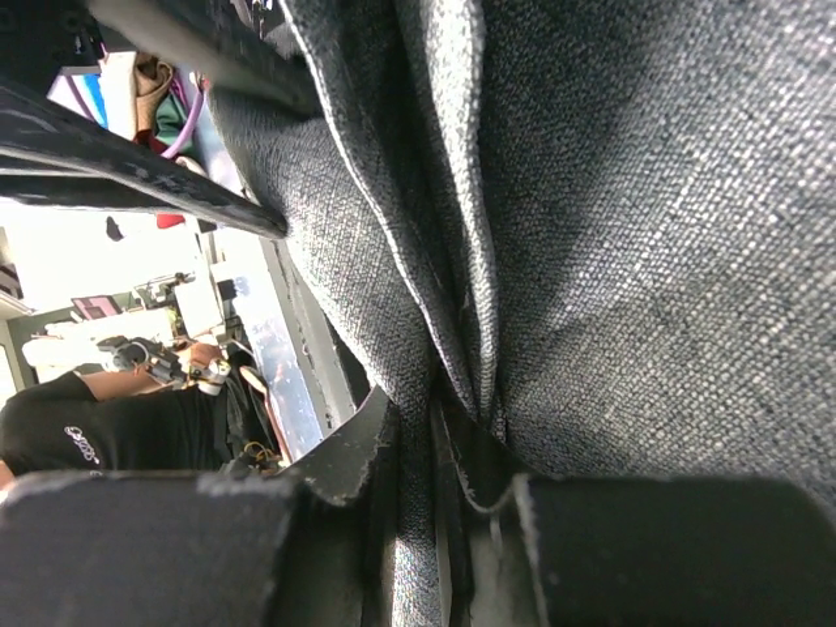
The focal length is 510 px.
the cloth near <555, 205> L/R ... right
